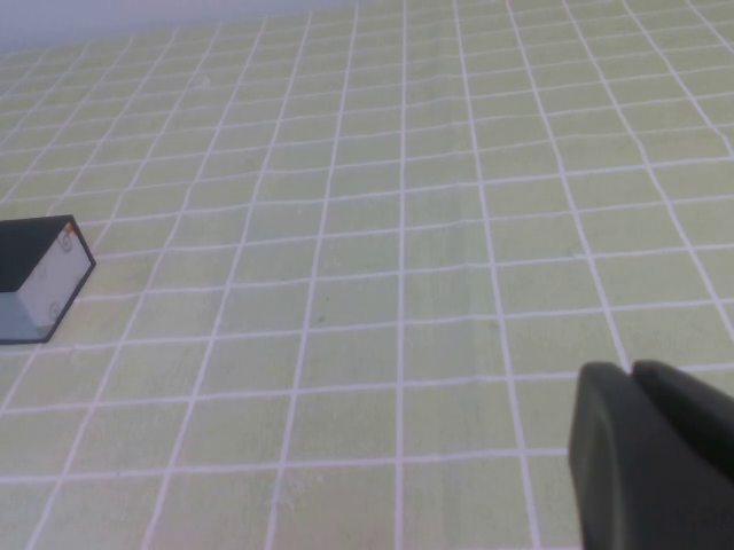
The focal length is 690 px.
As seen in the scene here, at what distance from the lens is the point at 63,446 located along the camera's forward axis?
31.5 cm

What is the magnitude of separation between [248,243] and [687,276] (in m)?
0.239

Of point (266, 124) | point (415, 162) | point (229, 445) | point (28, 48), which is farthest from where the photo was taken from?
point (28, 48)

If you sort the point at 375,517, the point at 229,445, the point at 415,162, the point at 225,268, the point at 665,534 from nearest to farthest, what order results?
1. the point at 665,534
2. the point at 375,517
3. the point at 229,445
4. the point at 225,268
5. the point at 415,162

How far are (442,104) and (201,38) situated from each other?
1.023 feet

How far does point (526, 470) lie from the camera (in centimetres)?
26.9

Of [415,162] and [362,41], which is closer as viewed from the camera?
[415,162]

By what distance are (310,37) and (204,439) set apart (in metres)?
0.470

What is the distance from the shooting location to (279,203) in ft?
1.459

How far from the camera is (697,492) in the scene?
76 mm

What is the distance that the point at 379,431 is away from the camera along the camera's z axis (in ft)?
0.966

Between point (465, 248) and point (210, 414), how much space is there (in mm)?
162

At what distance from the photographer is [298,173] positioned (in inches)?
18.50

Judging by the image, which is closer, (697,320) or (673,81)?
(697,320)

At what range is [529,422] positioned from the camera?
28.6 cm

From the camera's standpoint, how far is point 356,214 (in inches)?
16.59

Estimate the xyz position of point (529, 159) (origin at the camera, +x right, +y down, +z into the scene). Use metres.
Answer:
(0.103, -0.082, 0.439)

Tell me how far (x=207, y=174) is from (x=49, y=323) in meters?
0.158

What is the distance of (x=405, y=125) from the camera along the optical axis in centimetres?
49.9

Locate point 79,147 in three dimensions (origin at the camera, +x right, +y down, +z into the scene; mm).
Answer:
(-223, -112, 550)

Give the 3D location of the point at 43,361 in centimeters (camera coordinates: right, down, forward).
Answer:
(-16.6, 3.7, 36.2)

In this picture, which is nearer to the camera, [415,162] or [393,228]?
[393,228]

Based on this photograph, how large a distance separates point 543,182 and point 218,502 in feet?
0.856
